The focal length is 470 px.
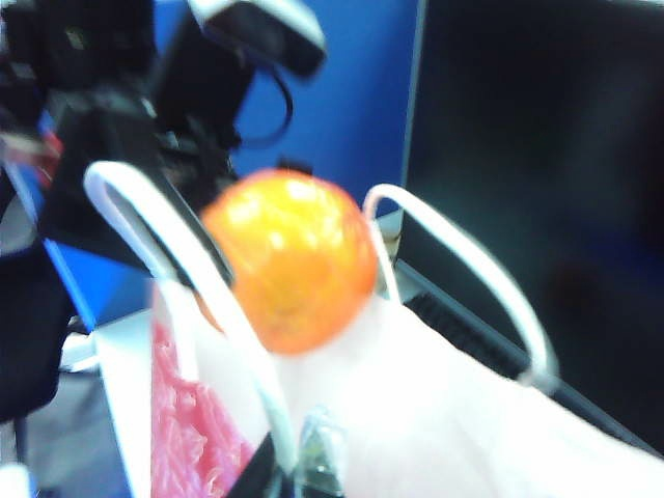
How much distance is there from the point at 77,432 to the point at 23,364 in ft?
1.388

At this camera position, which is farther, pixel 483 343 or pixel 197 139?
pixel 483 343

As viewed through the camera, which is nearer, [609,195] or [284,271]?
[284,271]

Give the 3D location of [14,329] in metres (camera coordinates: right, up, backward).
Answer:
(-0.721, -0.182, -1.053)

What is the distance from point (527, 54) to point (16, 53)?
34.6 centimetres

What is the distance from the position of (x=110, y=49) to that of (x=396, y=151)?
2.230 feet

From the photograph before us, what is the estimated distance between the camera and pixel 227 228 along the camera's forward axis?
167 millimetres

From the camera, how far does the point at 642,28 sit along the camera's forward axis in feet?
1.010

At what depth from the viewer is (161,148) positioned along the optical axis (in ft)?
0.708

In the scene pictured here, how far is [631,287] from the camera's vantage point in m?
0.389

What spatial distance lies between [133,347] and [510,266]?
552mm

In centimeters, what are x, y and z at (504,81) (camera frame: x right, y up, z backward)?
(14.1, 14.1, -40.2)

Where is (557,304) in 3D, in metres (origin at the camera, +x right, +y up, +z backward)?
(0.212, -0.055, -0.457)

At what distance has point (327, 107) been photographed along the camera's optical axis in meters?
0.741

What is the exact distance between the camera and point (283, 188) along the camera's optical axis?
0.175 m

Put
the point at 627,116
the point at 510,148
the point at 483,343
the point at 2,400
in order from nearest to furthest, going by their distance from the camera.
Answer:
the point at 627,116
the point at 510,148
the point at 483,343
the point at 2,400

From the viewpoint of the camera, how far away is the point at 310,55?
22.7 cm

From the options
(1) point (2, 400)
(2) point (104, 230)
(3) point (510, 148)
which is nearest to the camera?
(2) point (104, 230)

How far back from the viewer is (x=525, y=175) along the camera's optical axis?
42.4cm

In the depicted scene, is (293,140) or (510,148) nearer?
(510,148)

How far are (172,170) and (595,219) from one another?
1.095ft

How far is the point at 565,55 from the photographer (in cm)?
35.4

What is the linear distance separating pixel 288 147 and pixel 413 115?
0.948 feet
